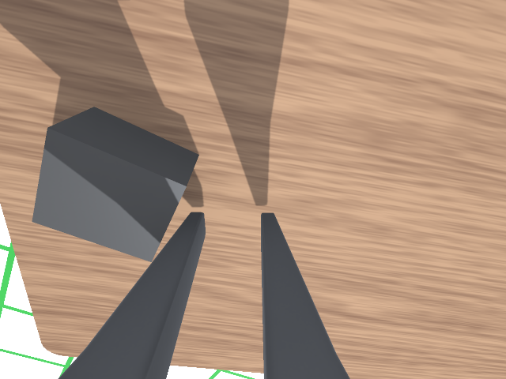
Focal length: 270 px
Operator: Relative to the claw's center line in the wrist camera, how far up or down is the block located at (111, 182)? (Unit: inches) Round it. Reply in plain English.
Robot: In the eye-in-hand camera, the up/down gap between the gripper's aim and the block located at (111, 182) is 1 inch up.
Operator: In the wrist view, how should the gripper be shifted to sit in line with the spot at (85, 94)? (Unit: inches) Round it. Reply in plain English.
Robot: Depth aside, aligning with the spot at (85, 94) needs a move of 2 inches to the left and 2 inches up.
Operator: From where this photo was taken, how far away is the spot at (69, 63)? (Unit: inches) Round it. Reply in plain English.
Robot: The camera sees the spot at (69, 63) at a depth of 4 inches.
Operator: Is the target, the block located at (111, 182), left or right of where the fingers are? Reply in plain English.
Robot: In the photo, the block located at (111, 182) is found to the left of the gripper.
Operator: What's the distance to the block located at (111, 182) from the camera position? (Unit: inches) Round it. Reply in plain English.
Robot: In camera coordinates, the block located at (111, 182) has a depth of 4 inches.
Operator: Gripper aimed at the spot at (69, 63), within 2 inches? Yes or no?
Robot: No.
